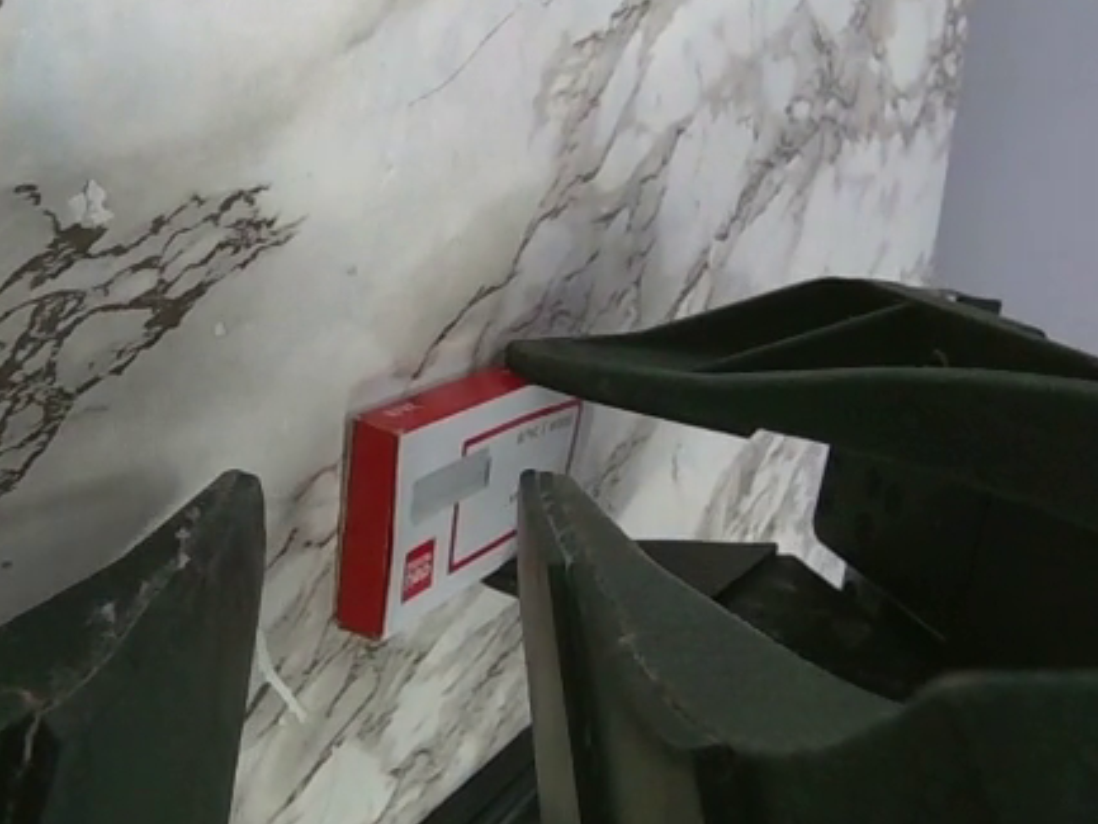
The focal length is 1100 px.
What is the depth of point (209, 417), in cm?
15.7
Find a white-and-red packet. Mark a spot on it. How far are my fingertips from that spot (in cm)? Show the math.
Where the fingertips would meet: pixel (394, 494), depth: about 14.9 cm
White-and-red packet: pixel (450, 444), depth: about 19.7 cm
Forward = object depth - fingertip depth = 19.7 - 14.9 = 4.8 cm
Right of the fingertips: about 0.8 cm
Down from the fingertips: about -0.3 cm
Total distance = sqrt(forward^2 + right^2 + down^2) = sqrt(4.8^2 + 0.8^2 + (-0.3)^2) = 4.9 cm
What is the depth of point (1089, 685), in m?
0.04
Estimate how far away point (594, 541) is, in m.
0.11
